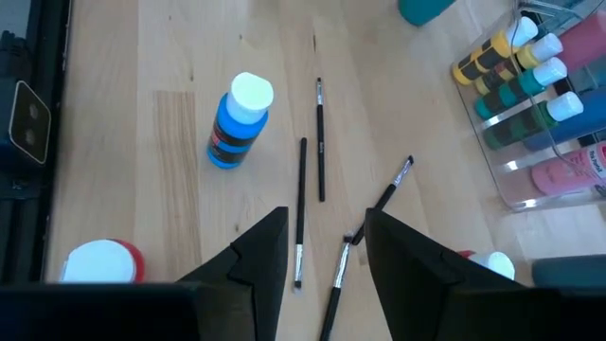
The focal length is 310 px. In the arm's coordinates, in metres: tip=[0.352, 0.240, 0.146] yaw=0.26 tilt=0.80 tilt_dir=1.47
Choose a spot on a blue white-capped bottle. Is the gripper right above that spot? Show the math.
Blue white-capped bottle: at (242, 114)
Going straight down, the gripper lands at: (246, 260)
Offset right in the image ≈ -0.025 m
Offset up in the image ≈ 0.080 m
Image right, in the arm's axes = (cos(yaw), sin(yaw)) = (cos(0.26), sin(0.26)) = (0.966, 0.257)
Image up, in the arm's axes = (-sin(yaw), cos(yaw)) = (-0.257, 0.966)
Move = offset right * image right + offset up * image up = -0.025 * (0.966, 0.257) + 0.080 * (-0.257, 0.966) = (-0.045, 0.071) m
New position = tip + move = (0.352, 0.240) + (-0.045, 0.071) = (0.307, 0.311) m
Length of the move = sqrt((-0.045)^2 + 0.071^2) = 0.084 m
Lined up (within 0.02 m)? 0.084 >= 0.02, so no
